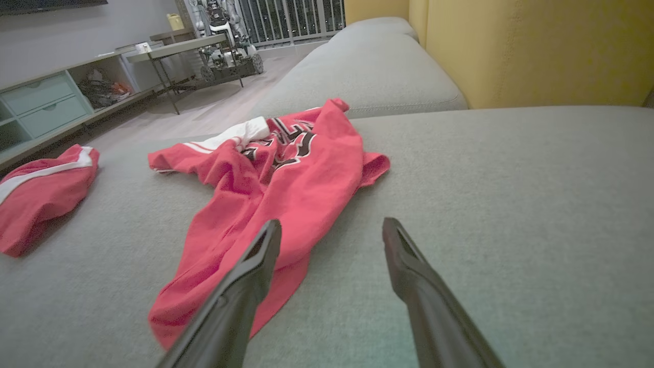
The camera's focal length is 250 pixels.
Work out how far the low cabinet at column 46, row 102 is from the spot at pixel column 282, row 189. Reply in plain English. They're about 234.3 centimetres apart.
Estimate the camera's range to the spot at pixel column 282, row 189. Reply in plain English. Its depth is about 22.1 centimetres.
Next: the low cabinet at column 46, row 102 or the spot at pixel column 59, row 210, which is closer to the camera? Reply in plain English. The nearer one is the spot at pixel column 59, row 210.
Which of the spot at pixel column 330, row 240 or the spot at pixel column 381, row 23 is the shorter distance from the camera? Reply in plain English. Closer: the spot at pixel column 330, row 240
